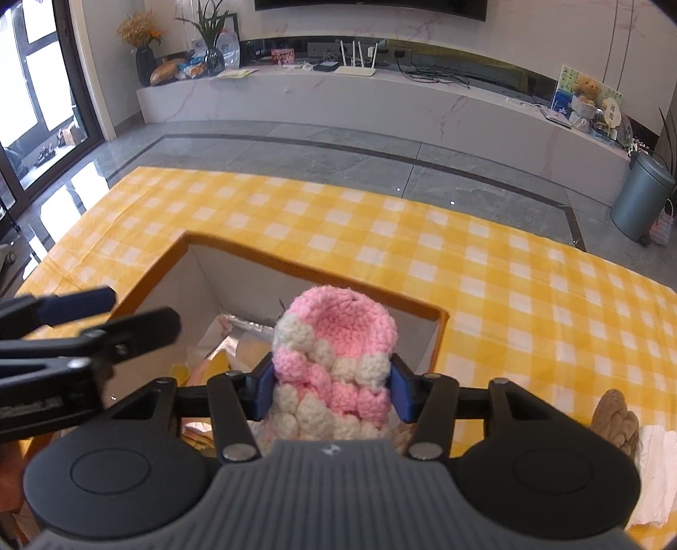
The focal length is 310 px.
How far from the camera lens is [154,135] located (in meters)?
1.806

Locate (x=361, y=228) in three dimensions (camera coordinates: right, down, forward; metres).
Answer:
(0.036, -0.079, 0.422)

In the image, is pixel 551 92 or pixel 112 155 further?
pixel 112 155

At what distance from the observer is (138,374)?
22.6 cm

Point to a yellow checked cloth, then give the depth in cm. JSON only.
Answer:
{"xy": [487, 271], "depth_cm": 37.1}

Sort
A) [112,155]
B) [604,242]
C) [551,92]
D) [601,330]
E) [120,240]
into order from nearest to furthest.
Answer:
[601,330] → [120,240] → [604,242] → [551,92] → [112,155]

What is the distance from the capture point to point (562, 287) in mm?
352

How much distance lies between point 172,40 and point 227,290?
2500mm

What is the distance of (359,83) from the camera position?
1.372m

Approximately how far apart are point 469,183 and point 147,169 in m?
1.220

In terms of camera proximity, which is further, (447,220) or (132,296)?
(447,220)

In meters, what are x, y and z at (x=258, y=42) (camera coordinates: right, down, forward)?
(-0.489, -1.588, 1.564)

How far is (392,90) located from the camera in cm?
133.9

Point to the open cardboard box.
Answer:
[436,333]

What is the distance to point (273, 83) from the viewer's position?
59.51 inches

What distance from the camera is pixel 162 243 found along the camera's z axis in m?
0.418

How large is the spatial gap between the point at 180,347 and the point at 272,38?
206.7cm

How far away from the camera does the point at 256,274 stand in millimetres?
257

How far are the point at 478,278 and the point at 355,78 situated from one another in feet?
4.737
